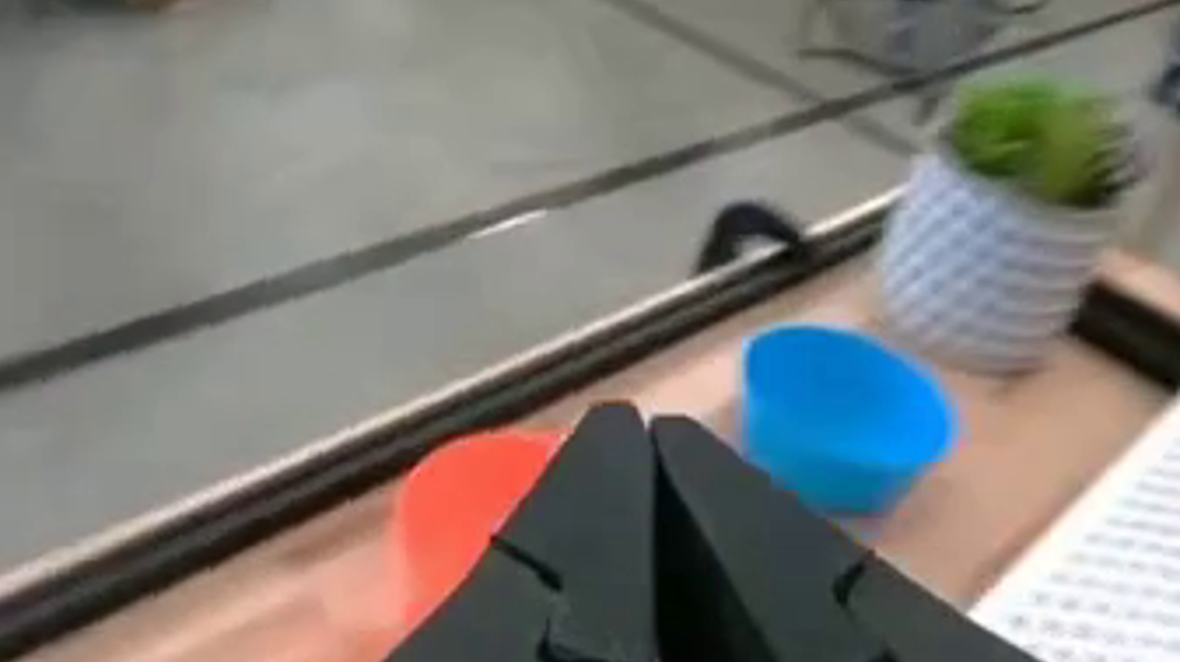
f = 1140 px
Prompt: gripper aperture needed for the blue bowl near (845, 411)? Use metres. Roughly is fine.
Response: Close to 0.10 metres.

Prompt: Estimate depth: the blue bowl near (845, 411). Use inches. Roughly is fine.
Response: Approximately 23 inches.

